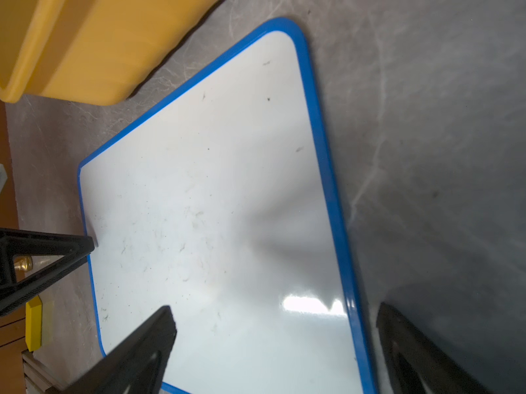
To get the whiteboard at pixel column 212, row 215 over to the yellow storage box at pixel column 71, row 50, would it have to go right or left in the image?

left

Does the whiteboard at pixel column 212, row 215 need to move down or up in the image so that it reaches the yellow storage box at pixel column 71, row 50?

up

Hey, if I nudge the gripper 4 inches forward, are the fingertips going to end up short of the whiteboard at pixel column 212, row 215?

No

